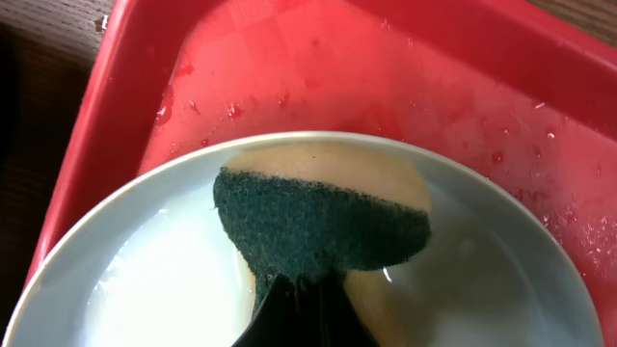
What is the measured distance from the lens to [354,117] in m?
0.101

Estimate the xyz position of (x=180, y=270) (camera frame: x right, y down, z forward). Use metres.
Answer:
(-0.041, 0.031, 0.099)

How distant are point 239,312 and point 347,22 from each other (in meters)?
0.099

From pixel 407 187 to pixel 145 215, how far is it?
7.8cm

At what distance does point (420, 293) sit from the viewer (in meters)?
0.103

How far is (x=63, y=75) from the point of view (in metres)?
0.097

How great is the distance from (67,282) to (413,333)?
0.364 ft

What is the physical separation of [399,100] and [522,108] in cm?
4.1

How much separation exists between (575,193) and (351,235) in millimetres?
86

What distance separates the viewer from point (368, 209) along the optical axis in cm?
8.4

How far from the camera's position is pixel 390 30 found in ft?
0.317

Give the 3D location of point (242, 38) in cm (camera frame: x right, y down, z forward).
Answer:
(-2.1, -4.2, 9.6)

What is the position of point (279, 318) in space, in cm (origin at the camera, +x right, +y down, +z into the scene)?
(-0.6, 3.0, 6.5)

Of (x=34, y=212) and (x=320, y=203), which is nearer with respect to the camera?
(x=320, y=203)

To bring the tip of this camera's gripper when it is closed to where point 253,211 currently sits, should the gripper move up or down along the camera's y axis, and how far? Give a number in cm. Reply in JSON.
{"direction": "up", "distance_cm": 2.4}

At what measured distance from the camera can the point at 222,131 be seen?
0.101m

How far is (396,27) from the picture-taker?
9.6 centimetres

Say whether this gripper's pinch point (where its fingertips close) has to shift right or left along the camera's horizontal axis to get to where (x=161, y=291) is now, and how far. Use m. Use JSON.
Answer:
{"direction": "left", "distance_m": 0.047}

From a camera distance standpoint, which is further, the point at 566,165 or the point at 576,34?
the point at 566,165

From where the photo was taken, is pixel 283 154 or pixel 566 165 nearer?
pixel 283 154

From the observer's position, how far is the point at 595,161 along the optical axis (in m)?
0.106

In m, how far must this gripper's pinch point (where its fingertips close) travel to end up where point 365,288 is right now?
0.019

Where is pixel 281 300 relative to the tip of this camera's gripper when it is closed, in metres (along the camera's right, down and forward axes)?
(-0.005, -0.004, -0.023)

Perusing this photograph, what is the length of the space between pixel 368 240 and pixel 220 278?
5.0cm

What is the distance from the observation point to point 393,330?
10.4 cm
